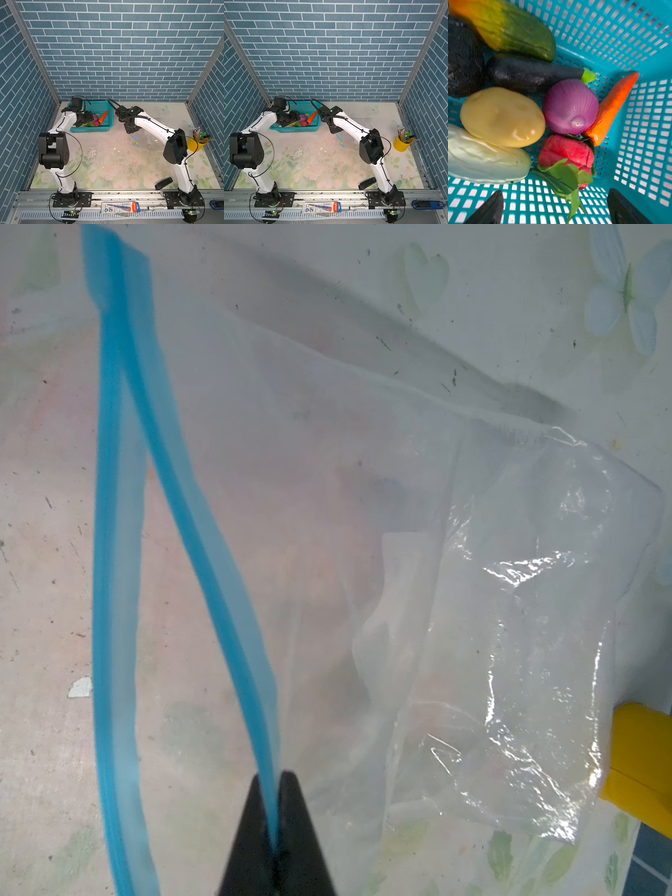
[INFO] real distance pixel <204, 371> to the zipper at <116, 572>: 0.105 m.
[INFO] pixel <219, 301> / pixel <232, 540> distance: 0.112 m.
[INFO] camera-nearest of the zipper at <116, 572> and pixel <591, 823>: The zipper at <116, 572>.
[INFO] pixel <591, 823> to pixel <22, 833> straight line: 0.471 m.
